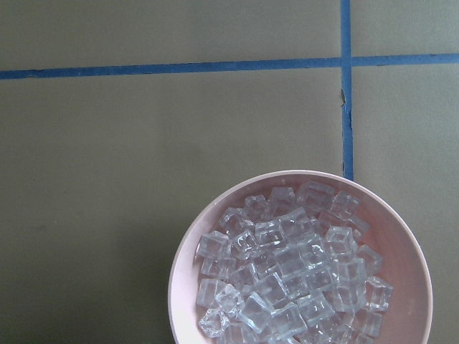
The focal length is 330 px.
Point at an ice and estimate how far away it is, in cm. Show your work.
Location: (214, 322)
Endpoints: (204, 316), (224, 331)
Span in the image = √((224 - 204)² + (331 - 316)²) = 25 px
True span ≈ 2.2 cm
Distance from the camera = focal length · true span / span in the image = 330 · 2.2 / 25 = 29.0 cm
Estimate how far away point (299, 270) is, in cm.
29.6
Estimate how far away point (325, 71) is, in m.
0.35
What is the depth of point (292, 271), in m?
0.30
